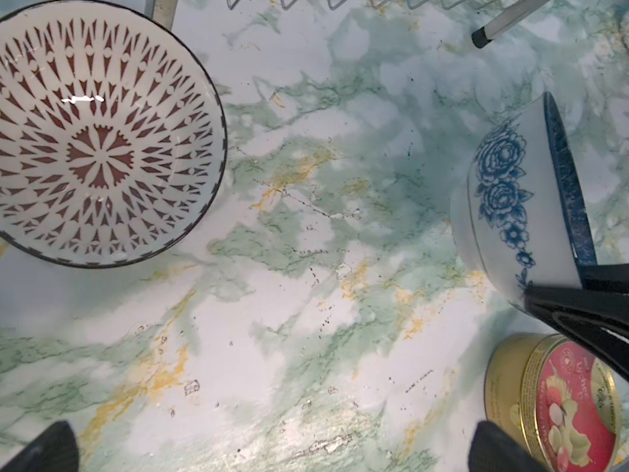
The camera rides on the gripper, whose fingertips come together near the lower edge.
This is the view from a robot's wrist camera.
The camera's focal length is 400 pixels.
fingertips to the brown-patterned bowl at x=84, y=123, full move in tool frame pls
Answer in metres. 0.098 to the left, then 0.030 up, then 0.154 forward
